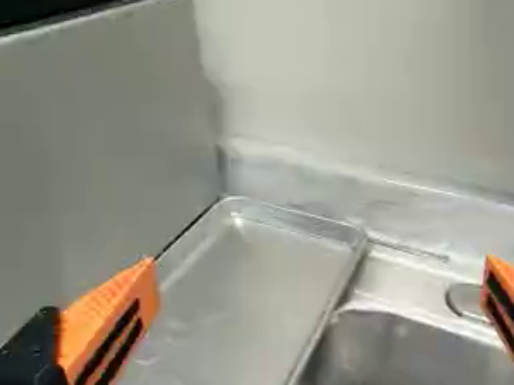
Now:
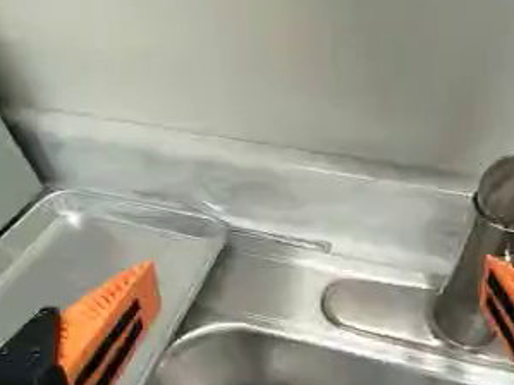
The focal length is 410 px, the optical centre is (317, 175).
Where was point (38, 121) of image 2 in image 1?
[226, 144]
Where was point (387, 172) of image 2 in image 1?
[505, 200]
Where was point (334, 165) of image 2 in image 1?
[460, 192]
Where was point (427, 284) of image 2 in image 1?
out of view
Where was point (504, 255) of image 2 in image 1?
out of view
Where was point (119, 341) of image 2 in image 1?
on the gripper
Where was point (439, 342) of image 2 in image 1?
out of view
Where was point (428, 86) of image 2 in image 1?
out of view
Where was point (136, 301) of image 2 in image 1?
on the gripper
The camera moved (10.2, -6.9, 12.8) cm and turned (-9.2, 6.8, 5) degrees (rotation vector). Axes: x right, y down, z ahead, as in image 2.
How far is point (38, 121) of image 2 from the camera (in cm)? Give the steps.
In image 1: (226, 144)
Lens distortion: small
Corrected for the turn = (226, 144) rotated by (9.2, -6.8, -5) degrees = (165, 85)
Shift in x = 165 - 38 = 127 px
Pixels from centre = 165 - 317 = -152 px
Depth = (focal length * move right - pixels from centre * move ahead) / shift = (410 * 10.2 - (-152) * 12.8) / 127 = (4182 - (-1945.6)) / 127 = 6127.6 / 127 = 48.2 cm
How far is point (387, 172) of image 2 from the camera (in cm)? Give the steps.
In image 1: (505, 200)
Lens distortion: small
Corrected for the turn = (505, 200) rotated by (9.2, -6.8, -5) degrees = (448, 121)
Shift in x = 448 - 387 = 61 px
Pixels from centre = 448 - 317 = 131 px
Depth = (focal length * move right - pixels from centre * move ahead) / shift = (410 * 10.2 - 131 * 12.8) / 61 = (4182 - 1676.8) / 61 = 2505.2 / 61 = 41.1 cm
